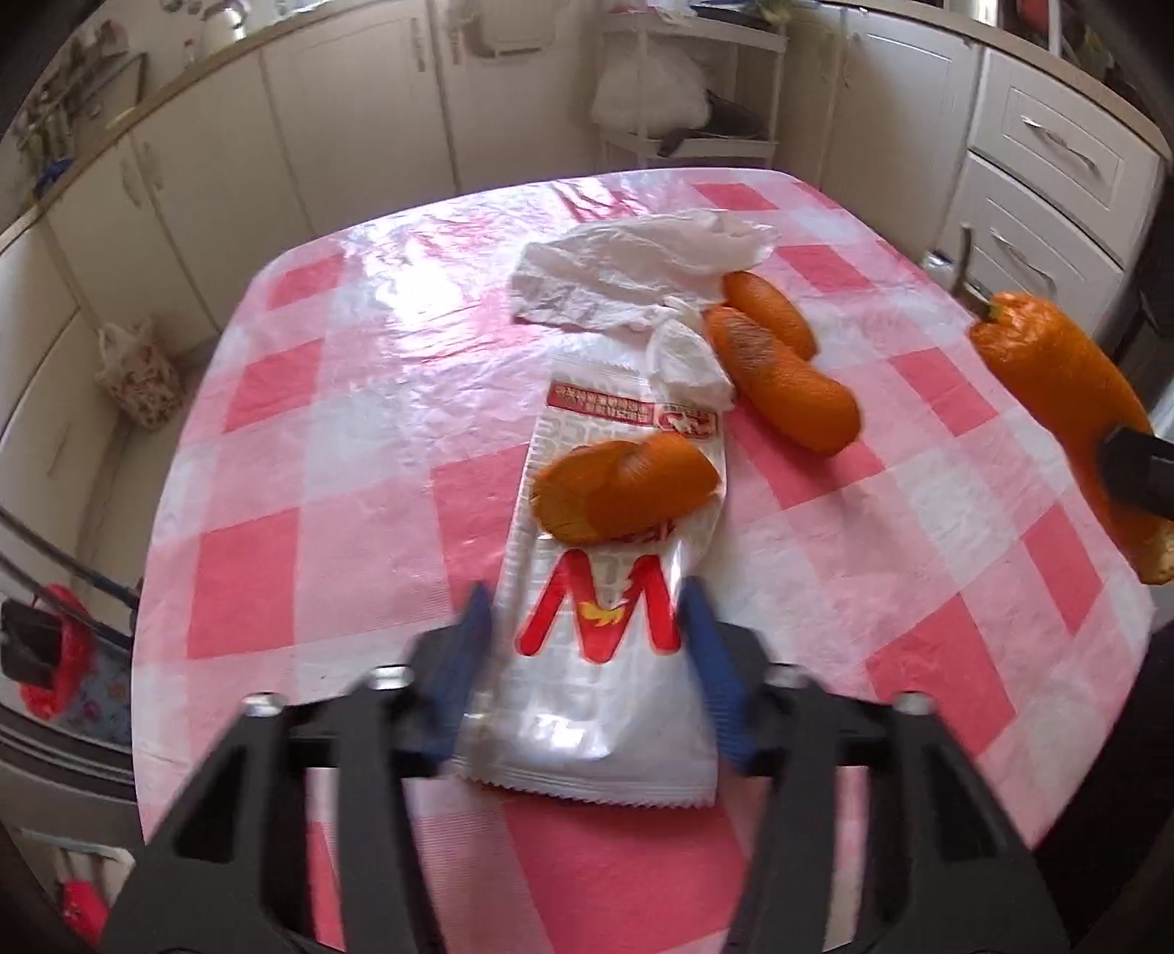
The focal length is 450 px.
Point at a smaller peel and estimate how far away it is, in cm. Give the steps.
Position in the image: (624, 489)
Edge pixels: (530, 505), (719, 474)
Span in pixels = sqrt((719 - 530)^2 + (505 - 474)^2) = 192 px
Physical span ≈ 5.6 cm
Depth = focal length * physical span / span in pixels = 450 * 5.6 / 192 = 13.1 cm
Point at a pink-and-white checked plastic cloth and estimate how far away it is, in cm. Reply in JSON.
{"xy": [353, 412], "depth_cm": 17.5}
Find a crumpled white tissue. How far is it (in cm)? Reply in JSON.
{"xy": [632, 272], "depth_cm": 20.9}
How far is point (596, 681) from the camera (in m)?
0.108
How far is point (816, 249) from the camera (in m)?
0.250
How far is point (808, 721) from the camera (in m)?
0.062
